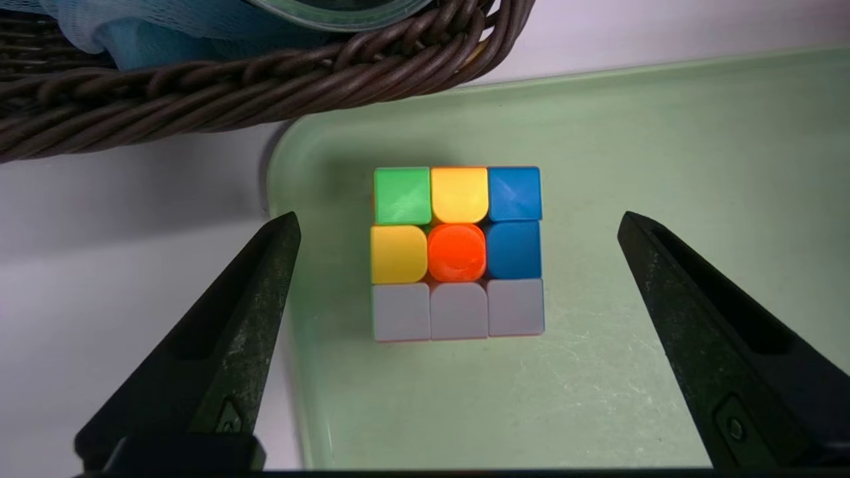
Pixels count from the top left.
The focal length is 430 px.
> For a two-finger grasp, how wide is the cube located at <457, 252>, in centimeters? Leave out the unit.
2
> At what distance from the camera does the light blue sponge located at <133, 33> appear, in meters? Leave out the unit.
0.12
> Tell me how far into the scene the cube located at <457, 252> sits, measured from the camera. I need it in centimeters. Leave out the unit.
14
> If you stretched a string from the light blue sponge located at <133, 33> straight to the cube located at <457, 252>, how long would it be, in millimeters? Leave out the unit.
116
